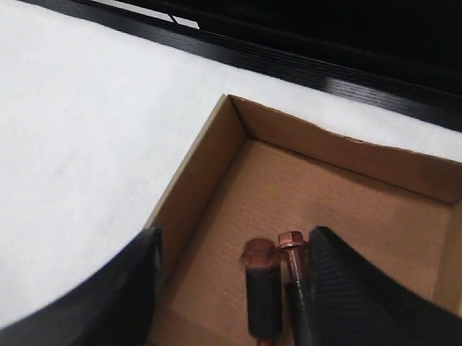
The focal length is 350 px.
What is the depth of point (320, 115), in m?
0.26
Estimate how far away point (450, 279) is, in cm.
16.7
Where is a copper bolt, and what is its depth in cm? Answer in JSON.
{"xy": [292, 243], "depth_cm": 19.6}
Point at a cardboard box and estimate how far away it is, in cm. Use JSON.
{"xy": [262, 173], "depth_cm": 24.2}
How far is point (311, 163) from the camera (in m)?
0.24
